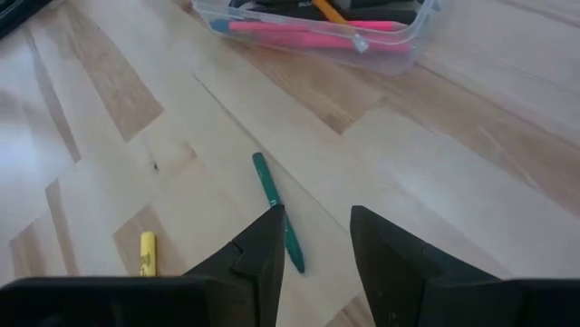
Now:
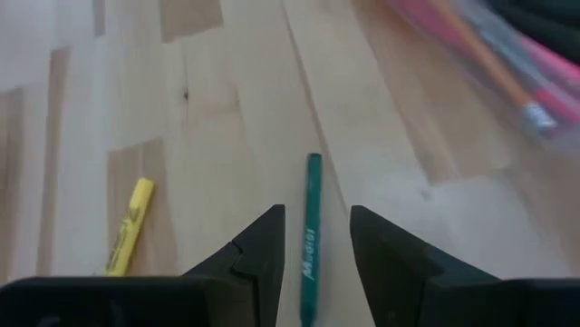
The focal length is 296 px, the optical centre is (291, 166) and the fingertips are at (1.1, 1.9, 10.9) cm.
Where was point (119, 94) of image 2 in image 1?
[106, 190]
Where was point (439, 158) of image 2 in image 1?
[337, 116]
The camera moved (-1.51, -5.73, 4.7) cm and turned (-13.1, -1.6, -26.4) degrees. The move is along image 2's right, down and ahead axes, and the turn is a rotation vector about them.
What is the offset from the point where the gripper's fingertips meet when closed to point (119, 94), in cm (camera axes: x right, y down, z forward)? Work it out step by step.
In image 1: (106, 190)
Lens distortion: small
Without the rotation = (106, 190) rotated by (13.1, 1.6, 26.4) degrees = (134, 39)
Shift in y = 39 - 94 = -55 px
Pixels from centre = 39 - 166 = -127 px
Depth = (focal length * move down - pixels from centre * move ahead) / shift = (296 * (-5.73) - (-127) * 4.7) / (-55) = (-1696.08 - (-596.9)) / (-55) = -1099.18 / (-55) = 20.0 cm
Right of the camera ≈ -11.8 cm
Down from the camera ≈ -4.9 cm
Offset = (right, down, depth) - fingertips = (-11.8, -4.9, 20.0) - (1.1, 1.9, 10.9) = (-12.9, -6.8, 9.1) cm
Would closing now pinch that exact spot? no
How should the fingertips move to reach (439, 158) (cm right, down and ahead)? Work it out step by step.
In image 1: (337, 116)
Lens distortion: small
Without the rotation = (337, 116) rotated by (13.1, 1.6, 26.4) degrees = (383, 75)
Shift in y = 75 - 158 = -83 px
Pixels from centre = 75 - 166 = -91 px
Depth = (focal length * move down - pixels from centre * move ahead) / shift = (296 * (-5.73) - (-91) * 4.7) / (-83) = (-1696.08 - (-427.7)) / (-83) = -1268.38 / (-83) = 15.3 cm
Right of the camera = (x - centre x) * depth / focal length = (439 - 291) * 15.3 / 296 = 7.7 cm
Down from the camera = (y - centre y) * depth / focal length = (158 - 166) * 15.3 / 296 = -0.4 cm
Offset = (right, down, depth) - fingertips = (7.7, -0.4, 15.3) - (1.1, 1.9, 10.9) = (6.6, -2.3, 4.4) cm
Would closing now pinch that exact spot? no
